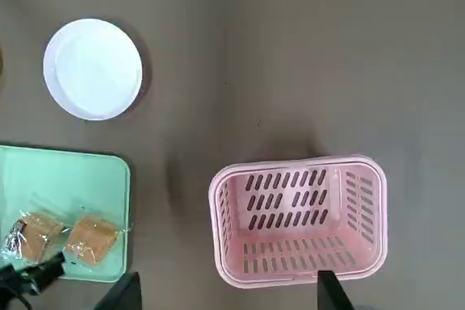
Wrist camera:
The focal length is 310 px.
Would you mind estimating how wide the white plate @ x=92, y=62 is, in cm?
Around 18.5 centimeters.
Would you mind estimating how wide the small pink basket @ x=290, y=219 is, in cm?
Around 27.7 centimeters.
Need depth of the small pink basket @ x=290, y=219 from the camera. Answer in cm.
Around 64.4 centimeters.
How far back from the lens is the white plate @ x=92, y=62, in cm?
Around 59.1 centimeters.
